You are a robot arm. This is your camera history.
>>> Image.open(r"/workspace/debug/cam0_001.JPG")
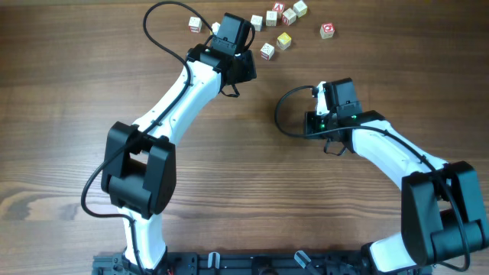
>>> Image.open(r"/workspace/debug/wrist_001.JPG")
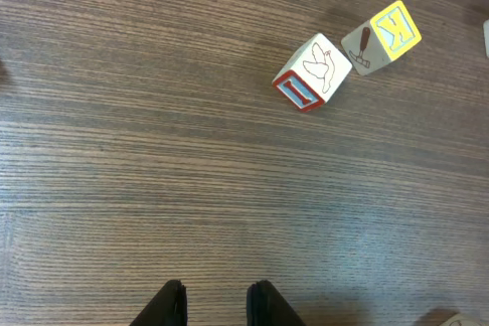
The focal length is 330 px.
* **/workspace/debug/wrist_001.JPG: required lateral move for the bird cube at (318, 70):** right
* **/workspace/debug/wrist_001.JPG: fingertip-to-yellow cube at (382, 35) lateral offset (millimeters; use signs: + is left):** -100
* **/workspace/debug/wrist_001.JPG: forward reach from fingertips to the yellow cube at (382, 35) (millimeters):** 150
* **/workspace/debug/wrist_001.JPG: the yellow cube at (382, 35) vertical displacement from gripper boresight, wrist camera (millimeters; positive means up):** +65
